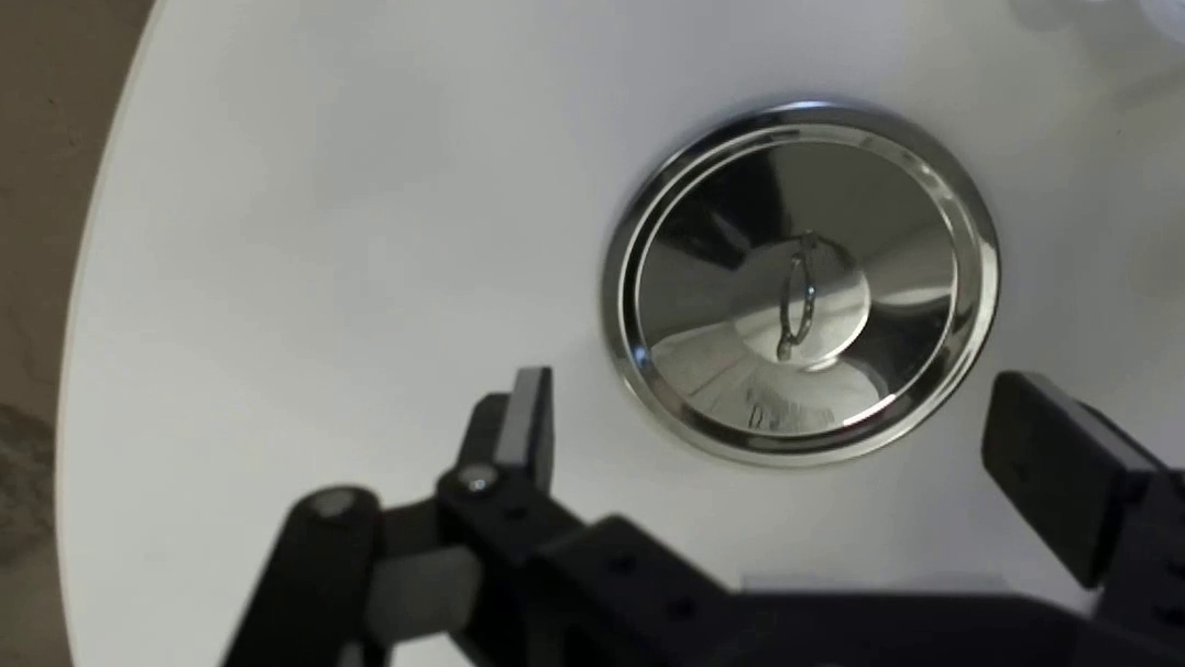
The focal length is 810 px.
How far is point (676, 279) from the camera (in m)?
0.207
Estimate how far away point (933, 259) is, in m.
0.202
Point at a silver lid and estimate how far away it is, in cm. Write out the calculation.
Pixel: (803, 260)
Opposite edges: (616, 350), (989, 221)
Span in the image = √((989 - 616)² + (350 - 221)²) = 395 px
True span ≈ 9.9 cm
Depth = focal length × true span / span in the image = 810 × 9.9 / 395 = 20.3 cm
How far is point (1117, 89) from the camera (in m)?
0.189
